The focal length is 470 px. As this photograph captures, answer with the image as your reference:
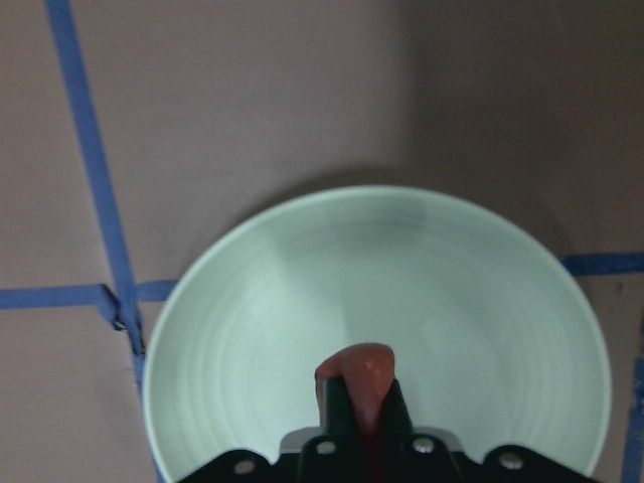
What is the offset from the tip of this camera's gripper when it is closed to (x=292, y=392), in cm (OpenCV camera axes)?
(-2.8, 1.4, 6.1)

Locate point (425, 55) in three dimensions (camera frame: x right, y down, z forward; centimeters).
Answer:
(3.9, -7.3, 18.2)

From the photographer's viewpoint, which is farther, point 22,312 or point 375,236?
point 22,312

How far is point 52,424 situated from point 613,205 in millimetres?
285

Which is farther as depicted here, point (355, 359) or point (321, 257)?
point (321, 257)

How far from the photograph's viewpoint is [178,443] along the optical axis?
21.5 cm

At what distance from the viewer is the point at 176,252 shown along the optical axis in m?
0.21

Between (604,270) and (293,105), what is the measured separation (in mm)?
153

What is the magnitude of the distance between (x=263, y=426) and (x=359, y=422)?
11.2cm

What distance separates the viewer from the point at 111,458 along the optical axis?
241mm

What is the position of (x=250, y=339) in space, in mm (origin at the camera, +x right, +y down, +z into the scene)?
(-34, 44, 213)

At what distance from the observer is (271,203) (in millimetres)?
202

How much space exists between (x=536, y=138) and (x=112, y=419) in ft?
0.78

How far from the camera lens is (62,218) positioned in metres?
0.21

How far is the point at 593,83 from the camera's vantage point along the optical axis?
18.3 centimetres

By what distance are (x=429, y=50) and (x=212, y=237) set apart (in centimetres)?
11.9

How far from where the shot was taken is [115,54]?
18.6 centimetres

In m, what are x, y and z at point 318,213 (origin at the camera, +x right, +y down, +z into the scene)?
(-0.002, -0.011, 0.179)

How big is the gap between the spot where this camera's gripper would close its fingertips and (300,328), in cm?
6.0

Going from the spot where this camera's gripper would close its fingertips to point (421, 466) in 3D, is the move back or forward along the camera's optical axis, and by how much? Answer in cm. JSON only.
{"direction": "back", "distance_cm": 5.4}

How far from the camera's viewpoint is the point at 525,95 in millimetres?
186

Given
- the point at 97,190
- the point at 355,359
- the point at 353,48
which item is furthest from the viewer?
the point at 97,190

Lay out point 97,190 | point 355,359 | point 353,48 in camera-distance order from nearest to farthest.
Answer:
point 355,359, point 353,48, point 97,190

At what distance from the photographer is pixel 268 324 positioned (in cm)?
21.1

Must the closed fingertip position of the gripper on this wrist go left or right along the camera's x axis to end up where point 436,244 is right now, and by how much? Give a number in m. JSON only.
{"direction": "right", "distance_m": 0.033}

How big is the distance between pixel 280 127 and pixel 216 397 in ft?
0.42

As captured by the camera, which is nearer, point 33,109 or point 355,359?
point 355,359
